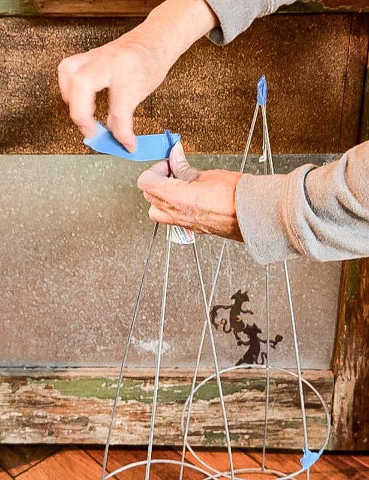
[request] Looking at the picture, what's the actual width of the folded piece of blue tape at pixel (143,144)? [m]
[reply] around 0.031 m
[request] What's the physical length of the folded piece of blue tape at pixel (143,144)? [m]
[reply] around 0.122 m
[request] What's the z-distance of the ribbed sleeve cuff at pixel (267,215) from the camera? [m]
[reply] around 1.099 m
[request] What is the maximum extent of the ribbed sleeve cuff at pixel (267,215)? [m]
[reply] around 0.105 m
